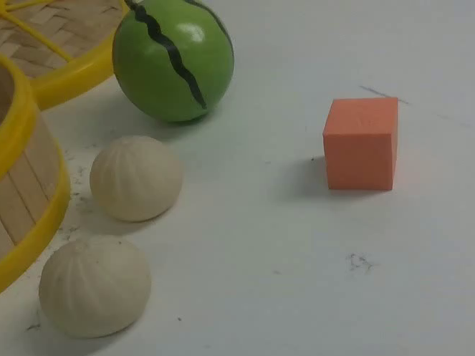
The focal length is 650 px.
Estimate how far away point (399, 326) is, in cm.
27.4
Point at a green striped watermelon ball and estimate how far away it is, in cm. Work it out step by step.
Position in the image: (172, 41)
Endpoints: (113, 61), (233, 61)
Size in pixels = 233 - 113 = 120 px
Physical size ≈ 7.2 cm
Depth = focal length × physical size / size in pixels = 650 × 7.2 / 120 = 39.0 cm
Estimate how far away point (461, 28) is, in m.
0.443
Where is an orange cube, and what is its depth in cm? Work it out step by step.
Position in the image: (360, 130)
Endpoints: (360, 99), (360, 189)
Size in pixels = 189 - 99 = 90 px
Physical size ≈ 4.6 cm
Depth = focal length × physical size / size in pixels = 650 × 4.6 / 90 = 33.2 cm
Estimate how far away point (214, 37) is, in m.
0.389
